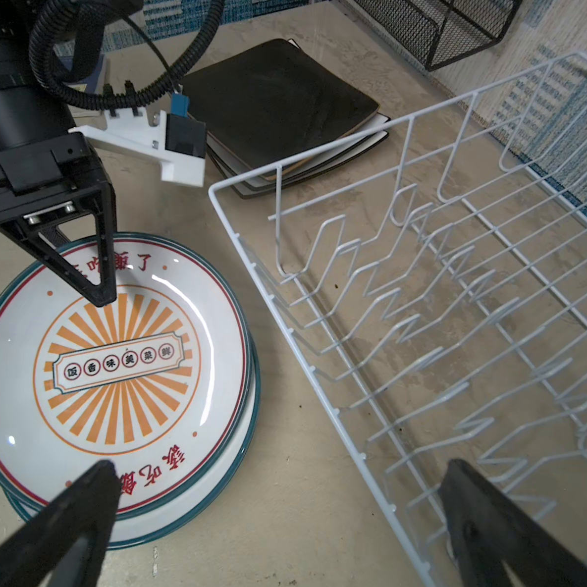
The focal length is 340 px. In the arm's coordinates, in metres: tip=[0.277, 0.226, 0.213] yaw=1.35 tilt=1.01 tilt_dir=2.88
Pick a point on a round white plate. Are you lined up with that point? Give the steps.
Round white plate: at (123, 382)
Where the gripper would land if it went straight down: (262, 500)
Offset right in the image ≈ -0.117 m
Offset up in the image ≈ 0.080 m
Image right, in the arm's axes = (cos(yaw), sin(yaw)) = (cos(1.35), sin(1.35)) = (0.219, 0.976)
Image up, in the arm's axes = (-sin(yaw), cos(yaw)) = (-0.976, 0.219)
Move = offset right * image right + offset up * image up = -0.117 * (0.219, 0.976) + 0.080 * (-0.976, 0.219) = (-0.104, -0.097) m
New position = tip + move = (0.277, 0.226) + (-0.104, -0.097) = (0.173, 0.129) m
Length of the move = sqrt((-0.104)^2 + (-0.097)^2) = 0.142 m
Lined up (within 0.02 m)? 0.142 >= 0.02, so no
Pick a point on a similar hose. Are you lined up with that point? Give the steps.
Similar hose: at (40, 52)
Where the gripper would land if it went straight down: (262, 500)
Offset right in the image ≈ -0.134 m
Offset up in the image ≈ 0.204 m
Image right, in the arm's axes = (cos(yaw), sin(yaw)) = (cos(1.35), sin(1.35)) = (0.219, 0.976)
Image up, in the arm's axes = (-sin(yaw), cos(yaw)) = (-0.976, 0.219)
Move = offset right * image right + offset up * image up = -0.134 * (0.219, 0.976) + 0.204 * (-0.976, 0.219) = (-0.228, -0.086) m
New position = tip + move = (0.277, 0.226) + (-0.228, -0.086) = (0.049, 0.140) m
Length of the move = sqrt((-0.228)^2 + (-0.086)^2) = 0.244 m
Lined up (within 0.02 m)? 0.244 >= 0.02, so no
